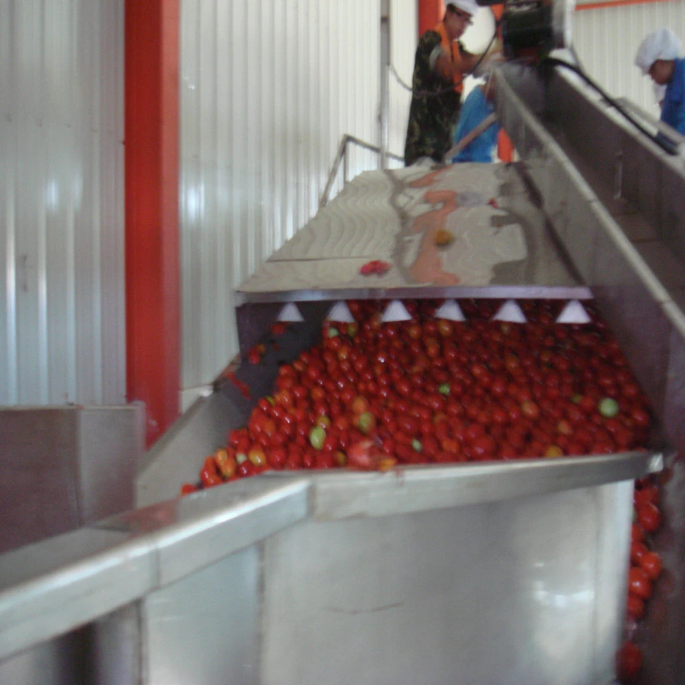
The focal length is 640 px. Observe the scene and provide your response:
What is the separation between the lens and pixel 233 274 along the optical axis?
207 inches

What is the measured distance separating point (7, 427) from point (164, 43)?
9.66 feet

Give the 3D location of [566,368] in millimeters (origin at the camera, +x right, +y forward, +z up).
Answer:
(907, 2590, -104)

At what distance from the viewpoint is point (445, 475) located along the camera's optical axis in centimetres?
144

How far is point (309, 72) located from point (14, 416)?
5.09 m

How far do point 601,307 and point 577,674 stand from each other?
3.78ft

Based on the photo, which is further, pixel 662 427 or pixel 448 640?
pixel 662 427

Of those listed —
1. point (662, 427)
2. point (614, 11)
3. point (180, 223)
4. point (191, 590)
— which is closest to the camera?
point (191, 590)

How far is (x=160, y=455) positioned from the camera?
90.9 inches

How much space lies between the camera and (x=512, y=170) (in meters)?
3.34

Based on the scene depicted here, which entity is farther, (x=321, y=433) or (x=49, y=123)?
(x=49, y=123)

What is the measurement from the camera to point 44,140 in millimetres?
3650

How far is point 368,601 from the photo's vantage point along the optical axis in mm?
1397

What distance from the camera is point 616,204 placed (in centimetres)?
274

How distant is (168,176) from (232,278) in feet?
3.82

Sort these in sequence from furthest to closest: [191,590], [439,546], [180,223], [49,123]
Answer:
[180,223] > [49,123] > [439,546] > [191,590]

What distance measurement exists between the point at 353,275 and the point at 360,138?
5808 millimetres

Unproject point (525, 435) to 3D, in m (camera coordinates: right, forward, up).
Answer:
(0.66, 2.29, -0.33)

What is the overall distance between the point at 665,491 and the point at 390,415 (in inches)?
39.1

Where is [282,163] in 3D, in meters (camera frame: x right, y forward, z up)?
(-0.55, 5.91, 1.66)

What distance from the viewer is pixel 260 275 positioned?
8.26 ft

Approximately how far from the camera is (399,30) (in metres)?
8.73

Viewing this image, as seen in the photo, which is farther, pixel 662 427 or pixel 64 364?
pixel 64 364
